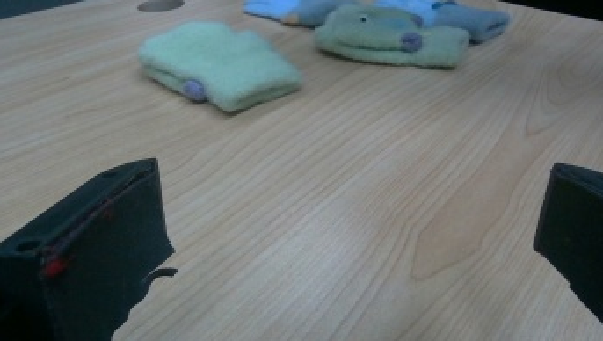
Question: how far away is pixel (94,311) from the camera in this shot
[millimetres] Use a full sentence.
Answer: The estimated depth of pixel (94,311) from the camera is 68 mm.

Question: Can you tell how far pixel (287,227) is from the camera (millimetres)? Tell me briefly.
Answer: Along the camera's viewing axis, pixel (287,227) is 168 mm out.

Question: Give me the range from the camera to pixel (552,155). [millimetres] Tell me briefly.
Answer: The z-distance from the camera to pixel (552,155) is 200 mm.

Question: What's the camera's distance to pixel (501,157) (millimetres)? Use a full sentence.
Answer: As far as I can tell, pixel (501,157) is 200 mm from the camera.

Question: Can you tell how far pixel (250,197) is from the camera (millimetres)? Use a full sentence.
Answer: Seen from the camera, pixel (250,197) lies at a depth of 183 mm.

Question: Find the distance between pixel (586,227) and the camera. [millimetres] Tell me briefly.
Answer: In camera coordinates, pixel (586,227) has a depth of 73 mm.

Question: depth from camera for pixel (289,37)
[millimetres] Tell me briefly.
Answer: The camera is separated from pixel (289,37) by 338 mm.

